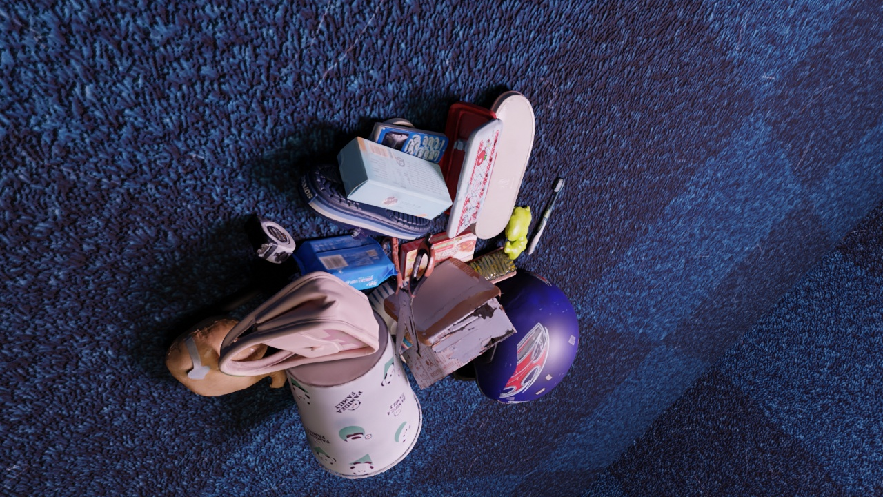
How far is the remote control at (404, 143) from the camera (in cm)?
94.2
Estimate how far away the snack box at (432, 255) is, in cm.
117.3
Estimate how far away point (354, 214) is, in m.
0.90
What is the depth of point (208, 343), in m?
0.99
